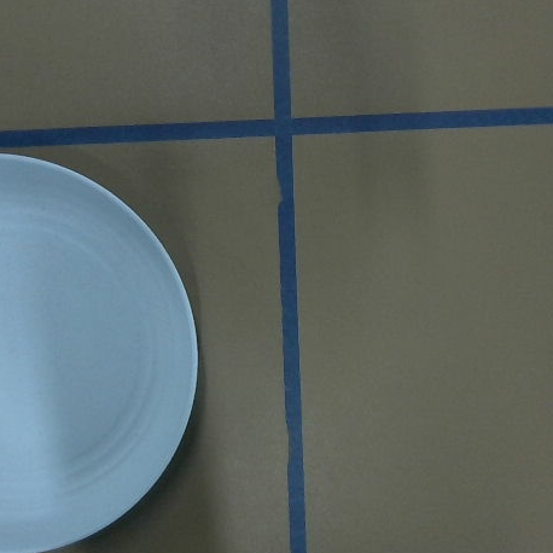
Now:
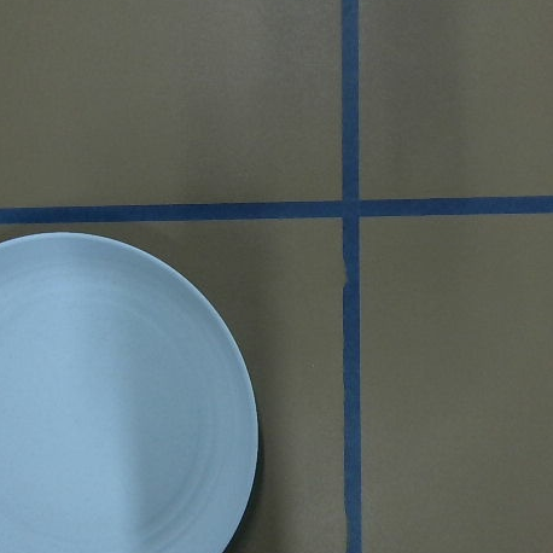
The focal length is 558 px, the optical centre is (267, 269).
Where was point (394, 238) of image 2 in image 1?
[326, 156]
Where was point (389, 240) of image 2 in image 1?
[321, 158]
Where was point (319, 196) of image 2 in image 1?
[251, 114]
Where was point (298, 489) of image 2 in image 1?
[240, 405]
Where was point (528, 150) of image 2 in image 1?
[453, 65]
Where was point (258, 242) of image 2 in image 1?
[192, 163]
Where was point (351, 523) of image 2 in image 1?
[292, 434]
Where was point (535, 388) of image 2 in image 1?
[462, 296]
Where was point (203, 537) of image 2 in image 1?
[147, 456]
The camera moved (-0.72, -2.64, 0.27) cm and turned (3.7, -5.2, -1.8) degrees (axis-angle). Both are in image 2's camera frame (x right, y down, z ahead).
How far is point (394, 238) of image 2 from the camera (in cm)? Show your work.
In image 1: (326, 156)
Lens distortion: small
Corrected for the turn = (326, 156) rotated by (-3.7, 5.2, 1.8) degrees = (380, 194)
Parallax in y = 194 − 238 = -44 px
Pixels from centre = 194 − 269 = -75 px
Depth = (focal length × move down − pixels from centre × move ahead) ÷ parallax = (558 × (-2.64) − (-75) × 0.27) ÷ (-44) = (-1473.12 − (-20.25)) ÷ (-44) = -1452.87 ÷ (-44) = 33.0 cm
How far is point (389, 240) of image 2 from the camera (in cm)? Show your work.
In image 1: (321, 158)
Lens distortion: small
Corrected for the turn = (321, 158) rotated by (-3.7, 5.2, 1.8) degrees = (375, 196)
Parallax in y = 196 − 240 = -44 px
Pixels from centre = 196 − 269 = -73 px
Depth = (focal length × move down − pixels from centre × move ahead) ÷ parallax = (558 × (-2.64) − (-73) × 0.27) ÷ (-44) = (-1473.12 − (-19.71)) ÷ (-44) = -1453.41 ÷ (-44) = 33.0 cm
